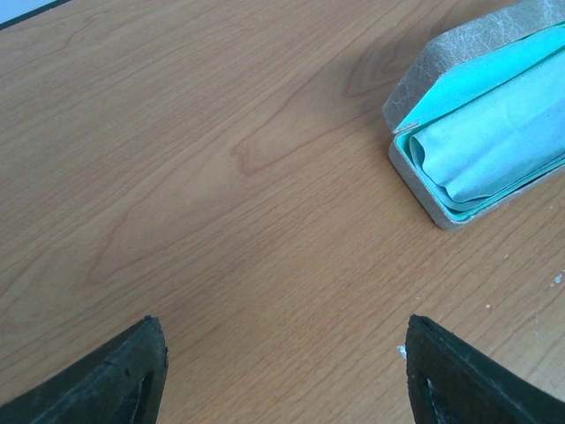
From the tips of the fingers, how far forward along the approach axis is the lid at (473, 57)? 9.1 cm
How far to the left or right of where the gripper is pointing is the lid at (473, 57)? right: 8.1 cm
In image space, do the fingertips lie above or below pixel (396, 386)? above
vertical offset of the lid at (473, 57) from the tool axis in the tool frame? up: 7.1 cm
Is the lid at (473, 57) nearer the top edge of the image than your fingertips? yes
